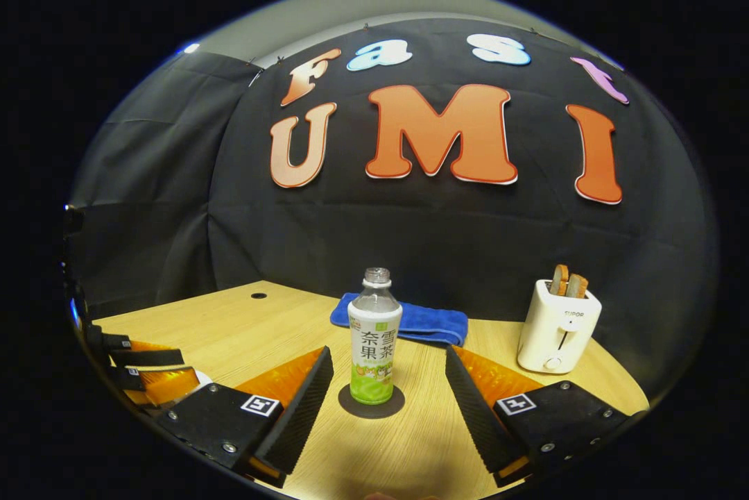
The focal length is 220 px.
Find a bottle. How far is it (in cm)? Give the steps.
Position in the image: (374, 340)
Edges: (351, 336), (397, 336)
Span in pixels = 397 - 351 = 46 px
True span ≈ 4.4 cm
Depth = focal length * true span / span in pixels = 220 * 4.4 / 46 = 21.0 cm
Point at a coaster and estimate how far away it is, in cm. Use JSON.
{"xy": [372, 411], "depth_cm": 20.5}
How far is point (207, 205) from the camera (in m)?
0.657
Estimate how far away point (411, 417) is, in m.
0.196
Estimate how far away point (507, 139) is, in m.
0.375
